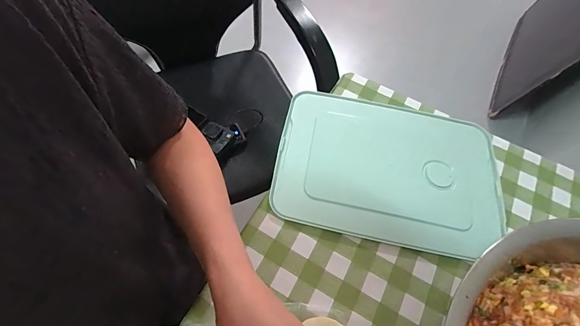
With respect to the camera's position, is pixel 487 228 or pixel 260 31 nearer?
pixel 487 228

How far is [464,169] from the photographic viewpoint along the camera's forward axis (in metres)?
0.472

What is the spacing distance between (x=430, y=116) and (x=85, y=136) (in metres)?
0.474

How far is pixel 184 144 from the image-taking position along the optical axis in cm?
35.1

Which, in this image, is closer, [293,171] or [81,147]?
[81,147]

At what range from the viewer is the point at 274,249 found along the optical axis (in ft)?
1.279

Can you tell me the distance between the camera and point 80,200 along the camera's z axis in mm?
235

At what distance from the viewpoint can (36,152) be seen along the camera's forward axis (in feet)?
0.657

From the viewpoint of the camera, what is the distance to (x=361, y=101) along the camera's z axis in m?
0.517

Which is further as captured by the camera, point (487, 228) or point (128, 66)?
point (487, 228)

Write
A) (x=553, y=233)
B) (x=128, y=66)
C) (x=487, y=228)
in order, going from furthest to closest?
1. (x=487, y=228)
2. (x=553, y=233)
3. (x=128, y=66)

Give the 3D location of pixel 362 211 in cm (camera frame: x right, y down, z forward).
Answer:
(9.4, 6.4, 42.0)

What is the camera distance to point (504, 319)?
0.343m

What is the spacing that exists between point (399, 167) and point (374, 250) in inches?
4.90

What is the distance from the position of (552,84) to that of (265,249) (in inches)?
66.42

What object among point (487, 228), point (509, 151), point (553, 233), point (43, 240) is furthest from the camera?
point (509, 151)

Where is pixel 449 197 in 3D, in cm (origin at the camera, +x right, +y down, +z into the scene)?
(21.6, 4.7, 44.9)

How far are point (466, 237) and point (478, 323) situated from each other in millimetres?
102

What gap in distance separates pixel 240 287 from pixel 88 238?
12.8 cm

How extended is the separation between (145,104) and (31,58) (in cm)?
11.4

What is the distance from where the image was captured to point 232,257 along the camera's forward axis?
0.882 ft

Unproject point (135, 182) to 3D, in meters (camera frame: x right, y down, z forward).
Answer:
(-0.153, 0.019, 0.305)

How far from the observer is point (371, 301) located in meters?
0.374
